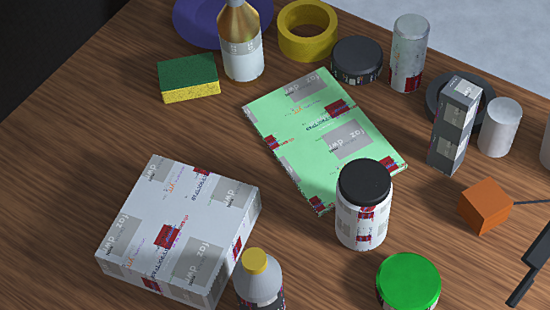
Can you tell how far the plate @ [208, 3] is from the camera? (in metres)
1.320
Can you tell how far the hex key @ [548, 200] is from the camera? (in metres)
1.063
Can you tell how far the bottle @ [259, 289] is from the camera? (in metres)
0.892
Can you tell how far the jar @ [363, 204] is from the camera? (in metres)
0.931
Can you tell how far the spot at [199, 27] is from the camera? (in metres)
1.289
Can you tell how far the spot at [425, 21] is from the camera? (in metres)
1.092
At what distance from the camera does the spot at [196, 32] appear? (in metres)
1.275
